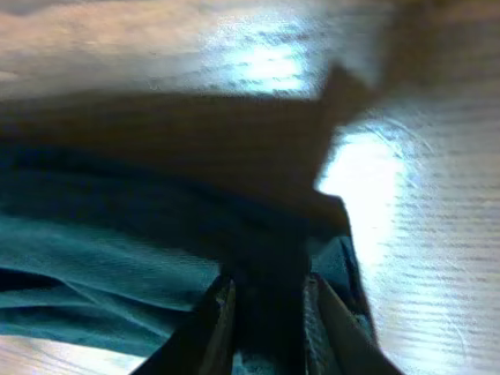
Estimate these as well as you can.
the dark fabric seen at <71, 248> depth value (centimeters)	13.6
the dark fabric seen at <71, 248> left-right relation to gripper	left
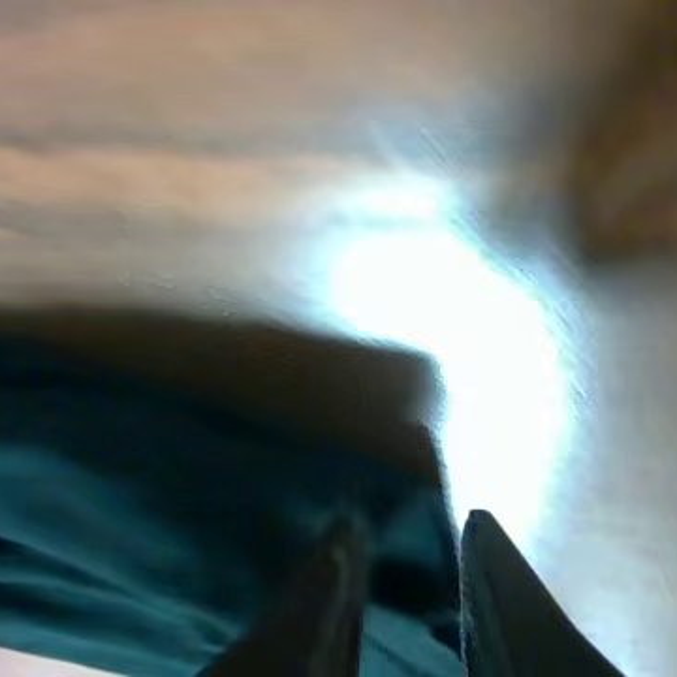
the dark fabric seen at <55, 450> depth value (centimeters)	14.6
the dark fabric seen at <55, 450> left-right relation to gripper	left
